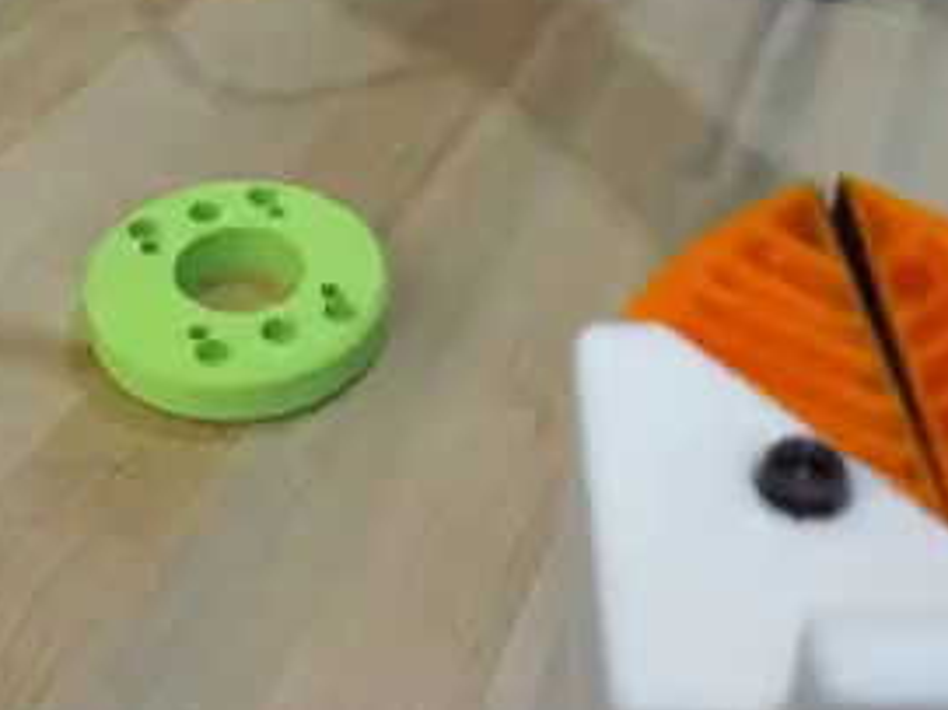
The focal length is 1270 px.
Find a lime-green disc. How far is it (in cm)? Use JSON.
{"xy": [236, 278], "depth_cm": 39.4}
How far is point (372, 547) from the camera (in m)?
0.326
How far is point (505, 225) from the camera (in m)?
0.433
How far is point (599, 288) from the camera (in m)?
0.412
